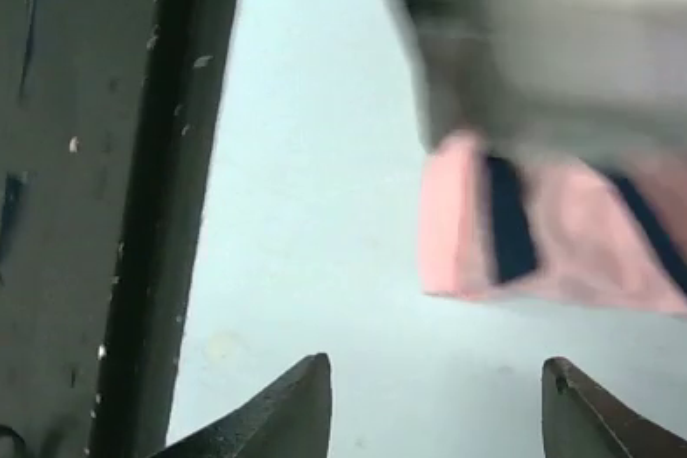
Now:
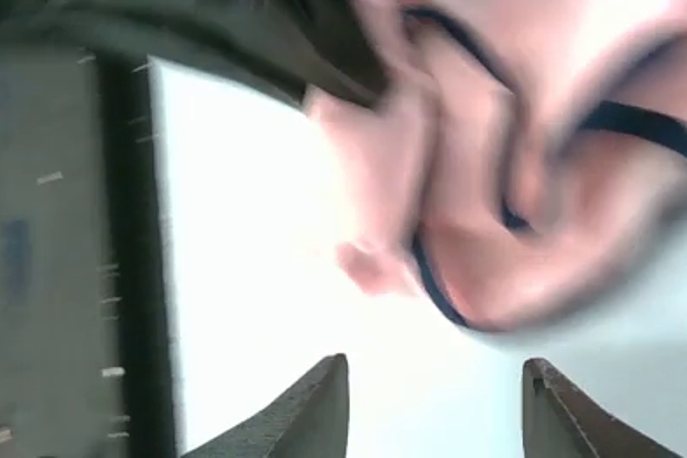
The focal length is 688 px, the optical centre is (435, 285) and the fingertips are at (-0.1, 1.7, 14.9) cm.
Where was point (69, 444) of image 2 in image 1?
[24, 416]
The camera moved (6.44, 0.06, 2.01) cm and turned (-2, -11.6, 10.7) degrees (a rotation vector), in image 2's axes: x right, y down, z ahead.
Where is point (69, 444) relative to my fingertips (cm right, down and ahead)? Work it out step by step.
Same point in image 1: (24, 416)
Lens distortion: small
With the camera's turn undone = (24, 416) rotated by (2, 11.6, -10.7) degrees = (221, 436)
Disparity in x = 221 − 69 = 152 px
Pixels from centre = 221 − 435 = -214 px
Depth = (focal length × move right − pixels from centre × move ahead) ÷ disparity = (688 × 6.44 − (-214) × 2.01) ÷ 152 = (4430.72 − (-430.14)) ÷ 152 = 4860.86 ÷ 152 = 32.0 cm
Right of the camera ≈ -17.3 cm
Down from the camera ≈ 7.5 cm
From the fingertips = (right, down, depth) − fingertips = (-17.3, 7.5, 32.0) − (-0.1, 1.7, 14.9) = (-17.2, 5.8, 17.1) cm
Between the fingers? no
